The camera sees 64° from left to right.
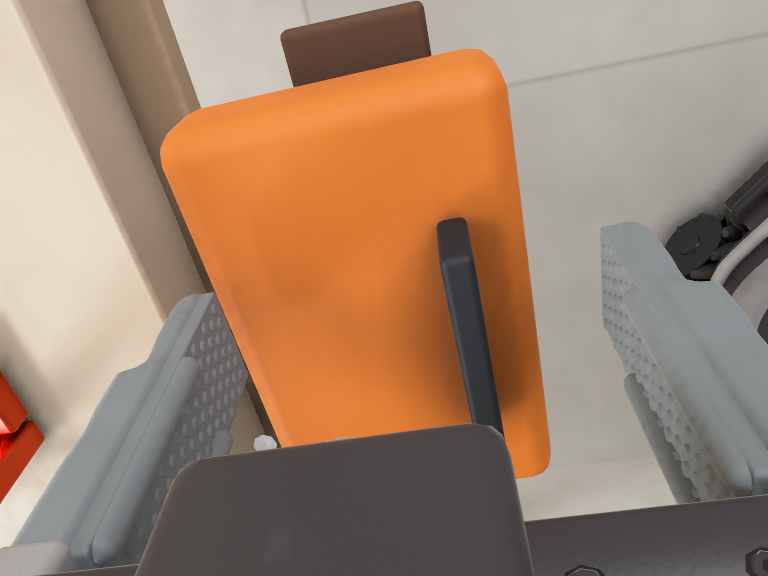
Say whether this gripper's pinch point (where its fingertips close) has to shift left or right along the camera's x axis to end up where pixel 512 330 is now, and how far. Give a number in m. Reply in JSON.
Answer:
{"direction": "right", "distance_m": 0.030}

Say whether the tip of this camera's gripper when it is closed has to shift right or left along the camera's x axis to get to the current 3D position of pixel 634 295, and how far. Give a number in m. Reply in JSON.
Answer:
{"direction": "right", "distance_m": 0.042}

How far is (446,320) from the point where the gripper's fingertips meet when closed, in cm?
2.1

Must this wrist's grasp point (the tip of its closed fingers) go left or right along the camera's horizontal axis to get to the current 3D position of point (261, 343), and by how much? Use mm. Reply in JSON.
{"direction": "left", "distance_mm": 43}

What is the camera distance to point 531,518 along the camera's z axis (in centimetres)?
138.0

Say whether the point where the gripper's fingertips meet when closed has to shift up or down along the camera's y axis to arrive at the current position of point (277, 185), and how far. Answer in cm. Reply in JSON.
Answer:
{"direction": "up", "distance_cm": 3.1}

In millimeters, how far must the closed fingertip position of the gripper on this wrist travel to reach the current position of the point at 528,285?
38

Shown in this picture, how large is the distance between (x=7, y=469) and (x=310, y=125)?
0.186m

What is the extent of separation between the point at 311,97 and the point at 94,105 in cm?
9.2

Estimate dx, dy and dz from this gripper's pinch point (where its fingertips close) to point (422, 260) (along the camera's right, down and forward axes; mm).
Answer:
(4, -12, 8)

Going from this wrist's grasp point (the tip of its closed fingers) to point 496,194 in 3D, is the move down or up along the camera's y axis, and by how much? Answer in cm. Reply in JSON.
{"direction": "up", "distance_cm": 2.8}

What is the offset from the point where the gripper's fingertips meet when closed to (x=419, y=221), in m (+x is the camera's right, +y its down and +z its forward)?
(0.003, -0.022, 0.002)

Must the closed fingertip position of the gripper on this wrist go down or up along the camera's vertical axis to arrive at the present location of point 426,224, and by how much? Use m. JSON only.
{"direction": "up", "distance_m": 0.021}

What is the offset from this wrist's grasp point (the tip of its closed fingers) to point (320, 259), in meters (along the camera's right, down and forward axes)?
(-0.024, -0.012, 0.009)

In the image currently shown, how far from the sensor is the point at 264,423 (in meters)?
0.305

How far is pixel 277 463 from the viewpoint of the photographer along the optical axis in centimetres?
5.5

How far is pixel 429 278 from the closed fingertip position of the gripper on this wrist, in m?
0.014

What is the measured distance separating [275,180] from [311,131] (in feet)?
0.052

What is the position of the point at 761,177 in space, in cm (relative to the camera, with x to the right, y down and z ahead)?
(54.8, -16.0, 89.8)

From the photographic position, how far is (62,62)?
18.8 cm
